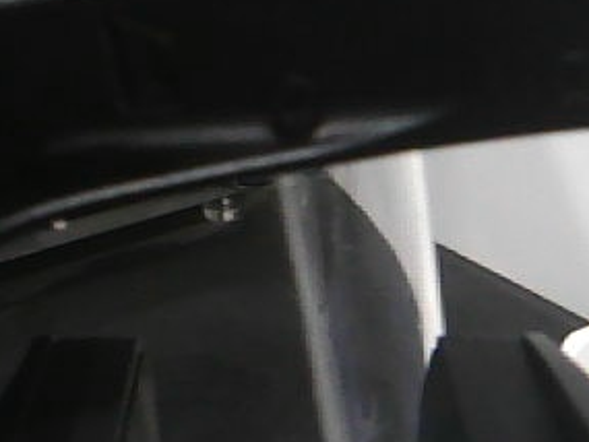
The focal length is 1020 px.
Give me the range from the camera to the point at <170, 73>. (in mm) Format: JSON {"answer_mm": 92}
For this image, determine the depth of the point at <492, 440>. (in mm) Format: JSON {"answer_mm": 97}
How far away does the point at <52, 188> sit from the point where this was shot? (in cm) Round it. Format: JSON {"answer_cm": 10}
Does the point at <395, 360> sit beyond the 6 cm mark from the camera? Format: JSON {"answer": true}
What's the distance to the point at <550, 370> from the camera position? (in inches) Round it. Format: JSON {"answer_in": 4}
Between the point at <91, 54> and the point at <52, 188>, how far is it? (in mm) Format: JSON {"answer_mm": 16}
